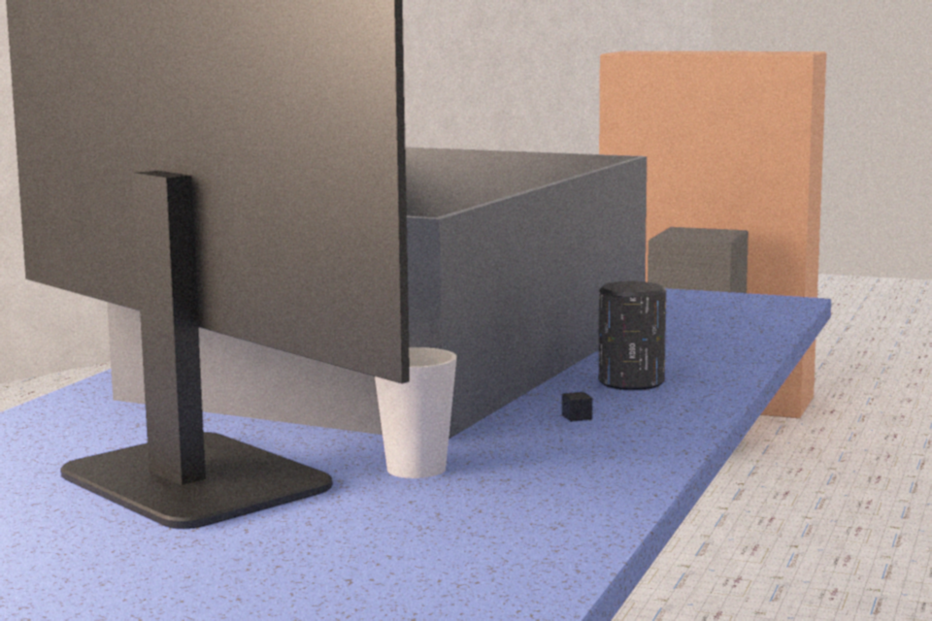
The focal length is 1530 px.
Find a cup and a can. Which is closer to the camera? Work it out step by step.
Cup: pixel (418, 414), depth ≈ 136.1 cm
Can: pixel (632, 335), depth ≈ 165.7 cm
Comparison: 136.1 < 165.7
Closer: cup
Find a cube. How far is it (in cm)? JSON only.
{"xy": [577, 407], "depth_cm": 155.2}
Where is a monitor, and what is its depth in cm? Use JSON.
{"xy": [216, 210], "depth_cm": 127.8}
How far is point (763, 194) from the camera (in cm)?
392.7
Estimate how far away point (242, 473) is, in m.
1.36
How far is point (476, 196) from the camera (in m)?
2.08
